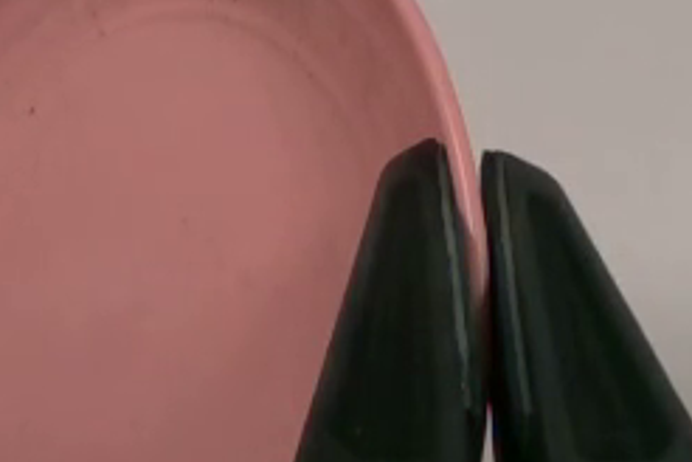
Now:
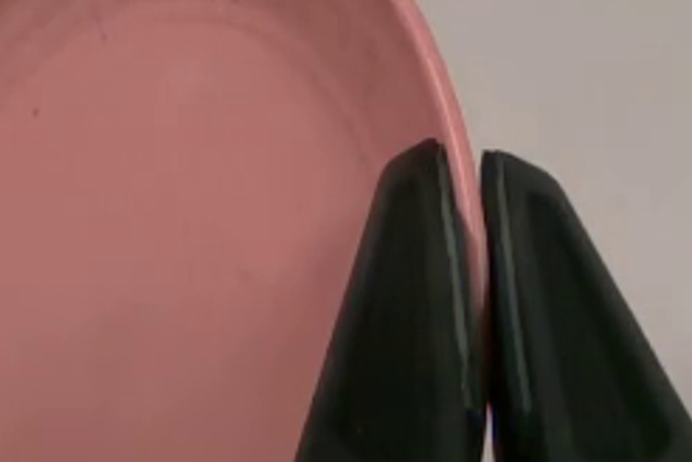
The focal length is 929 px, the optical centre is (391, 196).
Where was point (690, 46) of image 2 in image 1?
out of view
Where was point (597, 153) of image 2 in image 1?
hidden
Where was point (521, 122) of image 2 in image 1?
hidden
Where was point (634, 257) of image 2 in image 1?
hidden
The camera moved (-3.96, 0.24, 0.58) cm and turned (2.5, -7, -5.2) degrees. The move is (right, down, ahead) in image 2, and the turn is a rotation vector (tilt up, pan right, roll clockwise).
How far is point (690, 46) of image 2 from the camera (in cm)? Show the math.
Same point in image 1: out of view, so can't triangulate
Estimated depth ~ 52.2 cm
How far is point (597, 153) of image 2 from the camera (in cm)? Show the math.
Same point in image 1: hidden, so can't triangulate
Estimated depth ~ 47.2 cm
